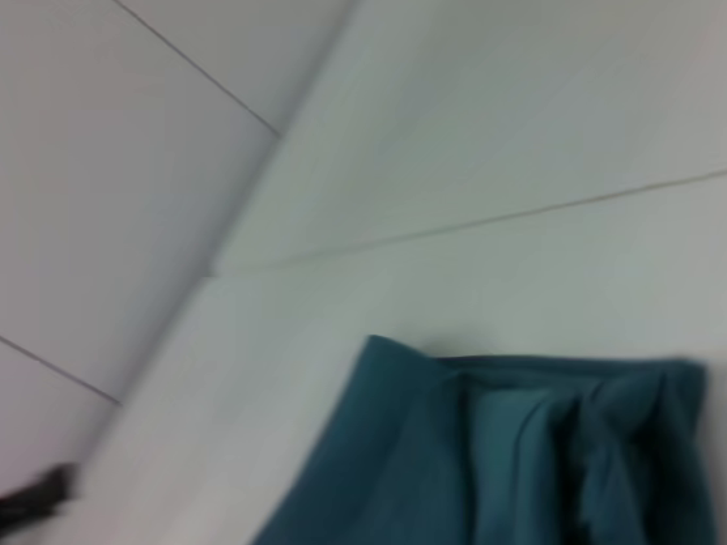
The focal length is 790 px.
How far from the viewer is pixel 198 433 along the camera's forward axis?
750mm

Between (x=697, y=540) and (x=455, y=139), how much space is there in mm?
439

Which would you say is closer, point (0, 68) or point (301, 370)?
point (301, 370)

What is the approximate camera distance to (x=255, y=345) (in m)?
0.764

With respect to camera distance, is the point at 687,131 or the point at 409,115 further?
the point at 409,115

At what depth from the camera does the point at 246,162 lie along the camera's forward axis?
103.4 centimetres

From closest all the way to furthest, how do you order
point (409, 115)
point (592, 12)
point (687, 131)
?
point (687, 131) < point (592, 12) < point (409, 115)

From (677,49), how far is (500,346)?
0.234m

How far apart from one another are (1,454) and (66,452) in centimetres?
6.7

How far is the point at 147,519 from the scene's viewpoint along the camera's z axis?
72.5cm

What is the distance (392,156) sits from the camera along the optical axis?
0.779 metres

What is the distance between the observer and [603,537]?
1.073ft

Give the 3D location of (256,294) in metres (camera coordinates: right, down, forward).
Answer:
(-0.112, 0.023, 0.837)

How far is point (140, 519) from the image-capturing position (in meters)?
0.735

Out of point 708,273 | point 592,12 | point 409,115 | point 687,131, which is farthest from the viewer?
point 409,115

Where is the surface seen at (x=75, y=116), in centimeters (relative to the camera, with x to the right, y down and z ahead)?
(-32.6, -17.7, 91.0)

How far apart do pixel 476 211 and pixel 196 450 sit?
0.341m

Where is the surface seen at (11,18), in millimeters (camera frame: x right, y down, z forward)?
(-380, -274, 868)

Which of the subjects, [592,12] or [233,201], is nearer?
[592,12]

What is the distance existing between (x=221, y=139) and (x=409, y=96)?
290mm

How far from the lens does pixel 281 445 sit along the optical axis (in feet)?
2.040

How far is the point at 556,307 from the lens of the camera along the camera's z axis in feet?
1.528

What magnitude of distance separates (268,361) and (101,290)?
310 millimetres
